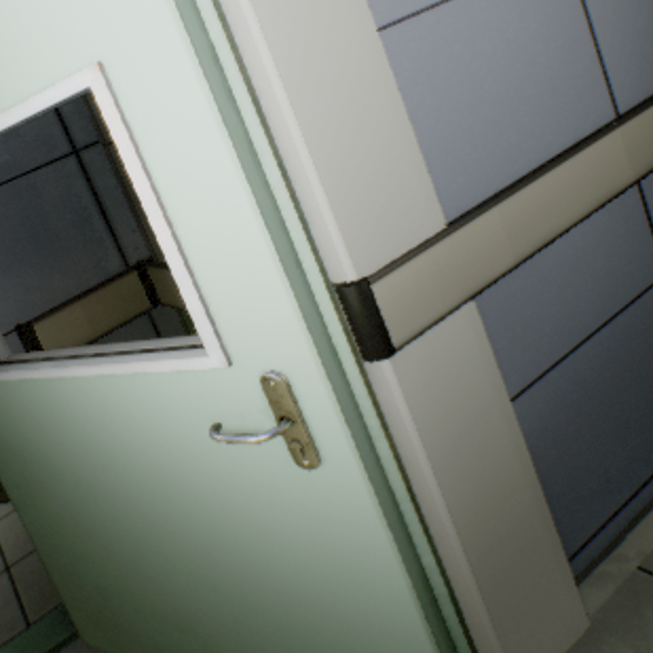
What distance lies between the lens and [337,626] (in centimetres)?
172

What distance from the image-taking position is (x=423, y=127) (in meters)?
1.61

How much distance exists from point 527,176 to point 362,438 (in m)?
0.81

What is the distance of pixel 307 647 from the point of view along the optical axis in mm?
1821

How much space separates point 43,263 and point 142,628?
123 cm

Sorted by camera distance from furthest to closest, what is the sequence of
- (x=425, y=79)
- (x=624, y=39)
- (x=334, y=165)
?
(x=624, y=39) → (x=425, y=79) → (x=334, y=165)

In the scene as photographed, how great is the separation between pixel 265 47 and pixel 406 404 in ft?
2.77

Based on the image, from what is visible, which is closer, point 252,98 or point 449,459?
point 252,98

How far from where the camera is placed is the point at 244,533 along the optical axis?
171cm

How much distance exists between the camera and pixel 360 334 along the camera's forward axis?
1.54m

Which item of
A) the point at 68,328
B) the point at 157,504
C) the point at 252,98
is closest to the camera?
the point at 252,98

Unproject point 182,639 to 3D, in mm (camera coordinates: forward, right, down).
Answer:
(2118, -442, 903)

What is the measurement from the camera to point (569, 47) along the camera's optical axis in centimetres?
187

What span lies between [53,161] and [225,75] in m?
1.37

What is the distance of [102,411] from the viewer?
175 cm

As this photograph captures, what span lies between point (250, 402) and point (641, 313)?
4.10 ft

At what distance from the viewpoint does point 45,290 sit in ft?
7.60

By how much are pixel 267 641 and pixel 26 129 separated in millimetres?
1758

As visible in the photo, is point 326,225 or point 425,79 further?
point 425,79

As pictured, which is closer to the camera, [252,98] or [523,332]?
[252,98]

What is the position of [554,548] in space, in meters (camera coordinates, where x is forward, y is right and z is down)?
(1.97, 0.55, 0.53)

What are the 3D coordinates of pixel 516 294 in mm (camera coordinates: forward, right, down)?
(1844, 462, -97)

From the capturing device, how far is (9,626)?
274 cm
